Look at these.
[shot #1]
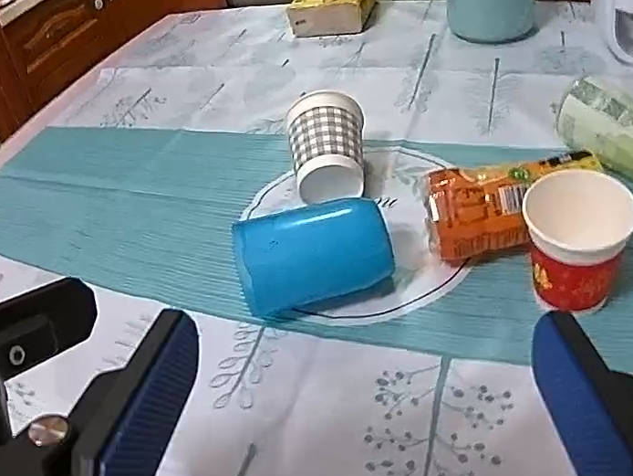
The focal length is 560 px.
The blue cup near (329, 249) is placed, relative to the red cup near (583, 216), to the left in this shot.
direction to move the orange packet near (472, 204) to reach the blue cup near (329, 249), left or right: left
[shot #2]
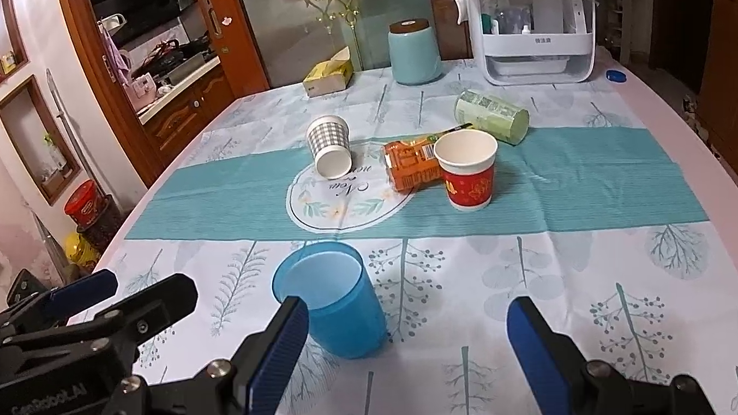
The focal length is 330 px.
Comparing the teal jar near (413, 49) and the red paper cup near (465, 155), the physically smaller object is the red paper cup.
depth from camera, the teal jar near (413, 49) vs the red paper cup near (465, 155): farther
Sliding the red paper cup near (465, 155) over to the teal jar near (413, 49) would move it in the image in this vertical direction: up.
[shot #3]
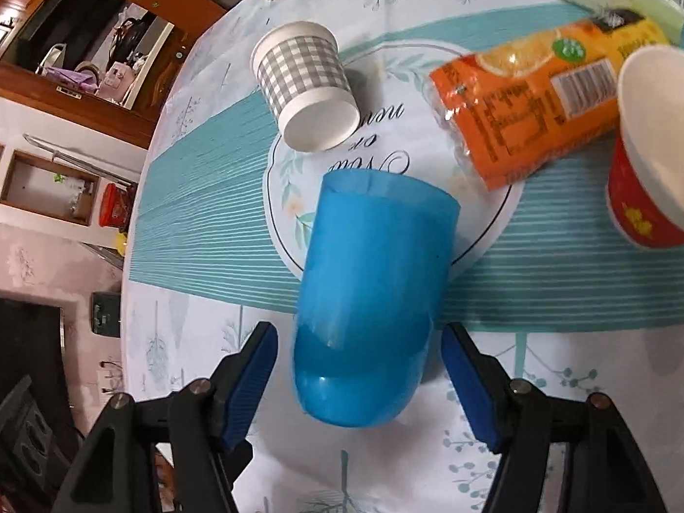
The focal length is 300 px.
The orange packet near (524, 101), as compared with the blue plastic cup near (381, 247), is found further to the right in the image.
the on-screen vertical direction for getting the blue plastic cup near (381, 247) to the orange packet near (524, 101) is up
